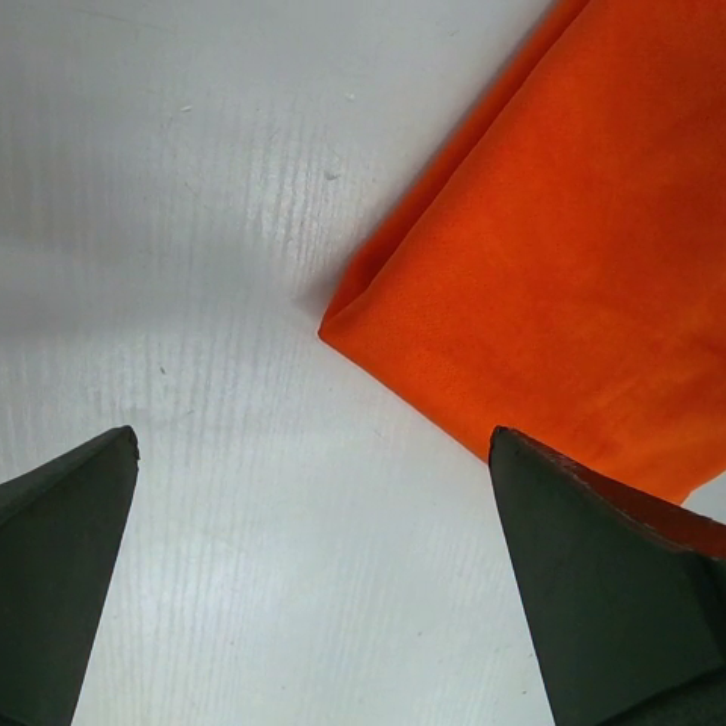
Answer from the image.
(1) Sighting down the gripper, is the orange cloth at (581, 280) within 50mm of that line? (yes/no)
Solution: No
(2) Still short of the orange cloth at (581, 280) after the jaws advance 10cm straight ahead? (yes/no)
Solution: No
